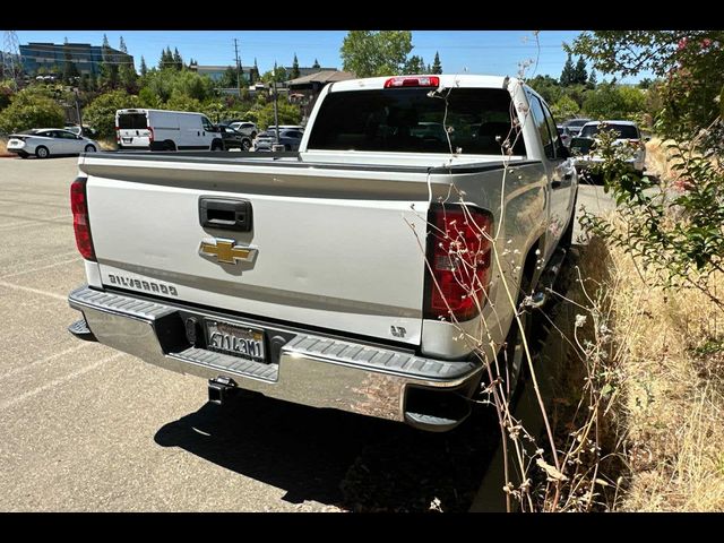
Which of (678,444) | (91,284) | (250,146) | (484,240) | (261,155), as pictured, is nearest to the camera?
(484,240)

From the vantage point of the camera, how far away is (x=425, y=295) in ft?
7.84

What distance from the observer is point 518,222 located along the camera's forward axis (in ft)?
9.91

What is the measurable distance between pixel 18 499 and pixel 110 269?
1.32 m

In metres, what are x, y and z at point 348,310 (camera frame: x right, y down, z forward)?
(-0.06, 0.19, 2.60)

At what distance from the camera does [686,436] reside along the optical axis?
279 cm

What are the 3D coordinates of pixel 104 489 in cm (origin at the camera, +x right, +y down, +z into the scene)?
(-139, 118, 294)

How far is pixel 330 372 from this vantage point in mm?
2492

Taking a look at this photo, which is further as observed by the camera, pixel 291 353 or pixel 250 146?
pixel 250 146

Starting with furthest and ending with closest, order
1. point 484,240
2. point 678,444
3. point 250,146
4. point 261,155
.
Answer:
point 250,146 > point 261,155 > point 678,444 > point 484,240

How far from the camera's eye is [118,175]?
3102 millimetres

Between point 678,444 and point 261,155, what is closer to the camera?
point 678,444

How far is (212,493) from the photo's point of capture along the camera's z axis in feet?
9.59

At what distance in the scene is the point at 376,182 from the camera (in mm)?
2363

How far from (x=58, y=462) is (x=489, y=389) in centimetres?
256

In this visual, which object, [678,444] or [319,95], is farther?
[319,95]

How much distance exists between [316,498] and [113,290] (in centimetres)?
174

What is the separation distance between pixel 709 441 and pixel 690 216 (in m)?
1.29

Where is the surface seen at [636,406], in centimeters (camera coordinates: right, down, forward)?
(154, 76, 305)

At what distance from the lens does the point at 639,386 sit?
3205 mm

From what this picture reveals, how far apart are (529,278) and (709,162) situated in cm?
128

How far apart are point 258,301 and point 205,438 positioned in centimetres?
121

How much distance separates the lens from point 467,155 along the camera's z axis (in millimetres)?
4367
